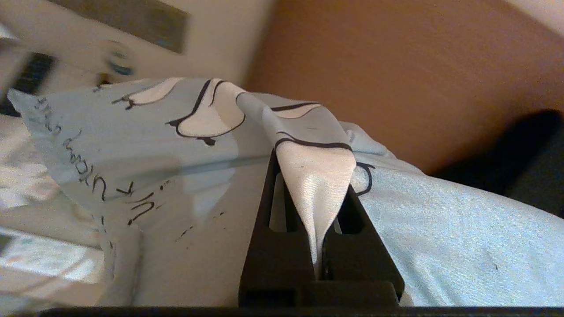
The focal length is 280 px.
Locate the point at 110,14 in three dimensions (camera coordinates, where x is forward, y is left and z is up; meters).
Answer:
(0.532, 0.324, 0.278)

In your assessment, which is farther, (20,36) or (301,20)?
(20,36)

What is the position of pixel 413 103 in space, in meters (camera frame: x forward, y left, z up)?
(0.523, -0.244, 0.107)

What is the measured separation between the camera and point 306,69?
51.9cm

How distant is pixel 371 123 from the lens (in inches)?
22.56

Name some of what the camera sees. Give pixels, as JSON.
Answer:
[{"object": "pillow", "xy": [440, 238]}]

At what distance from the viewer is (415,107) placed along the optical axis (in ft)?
1.725

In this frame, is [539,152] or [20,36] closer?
[539,152]

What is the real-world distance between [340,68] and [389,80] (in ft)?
0.296

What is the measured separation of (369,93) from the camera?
20.82 inches

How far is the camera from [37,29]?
579 mm

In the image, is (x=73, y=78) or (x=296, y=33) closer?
(x=296, y=33)

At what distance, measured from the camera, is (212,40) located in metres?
0.541

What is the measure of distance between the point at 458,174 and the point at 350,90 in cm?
27.9

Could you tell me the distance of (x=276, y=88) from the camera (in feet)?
1.823

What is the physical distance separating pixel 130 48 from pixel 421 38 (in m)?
0.547

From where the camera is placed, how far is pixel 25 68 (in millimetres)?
575

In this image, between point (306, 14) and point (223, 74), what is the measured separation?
22.0 cm
